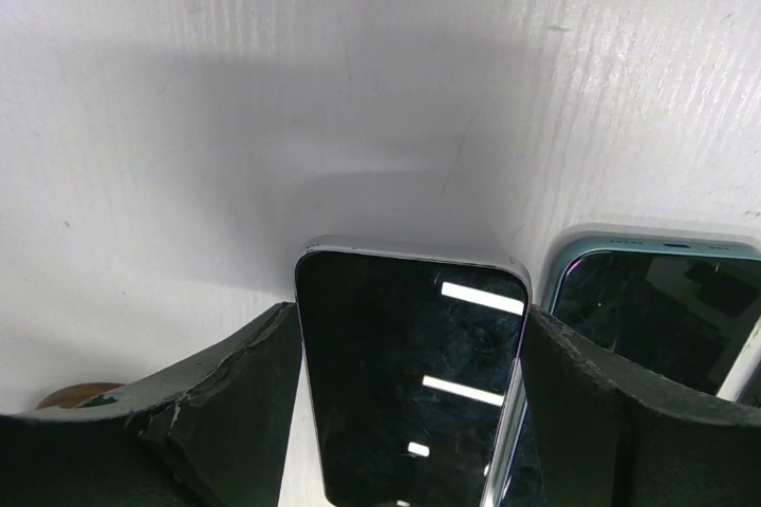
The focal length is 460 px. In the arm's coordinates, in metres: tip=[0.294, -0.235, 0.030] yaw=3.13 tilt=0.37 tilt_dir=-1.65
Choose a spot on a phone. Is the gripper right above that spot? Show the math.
Phone: at (412, 308)
Where the gripper would land: (412, 314)
Offset right in the image ≈ 0.000 m
Offset up in the image ≈ 0.004 m
Image right, in the arm's axes = (cos(yaw), sin(yaw)) = (cos(3.13), sin(3.13)) = (-1.000, 0.012)
Image up, in the arm's axes = (-sin(yaw), cos(yaw)) = (-0.012, -1.000)
Move = offset right × image right + offset up × image up = 0.000 × (-1.000, 0.012) + 0.004 × (-0.012, -1.000) = (0.000, -0.004) m
Target = tip + move = (0.294, -0.235) + (0.000, -0.004) = (0.294, -0.239) m
Length of the move = √(0.000² + (-0.004)²) = 0.004 m
Lined up (within 0.02 m)? 0.004 < 0.02, so yes
